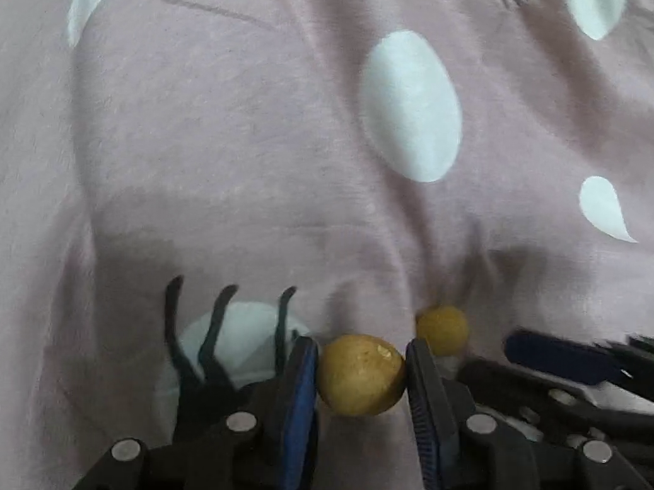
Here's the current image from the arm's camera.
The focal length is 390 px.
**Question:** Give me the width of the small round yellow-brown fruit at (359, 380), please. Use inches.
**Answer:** 1.0 in

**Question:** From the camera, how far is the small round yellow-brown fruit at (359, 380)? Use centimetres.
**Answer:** 10.4 cm

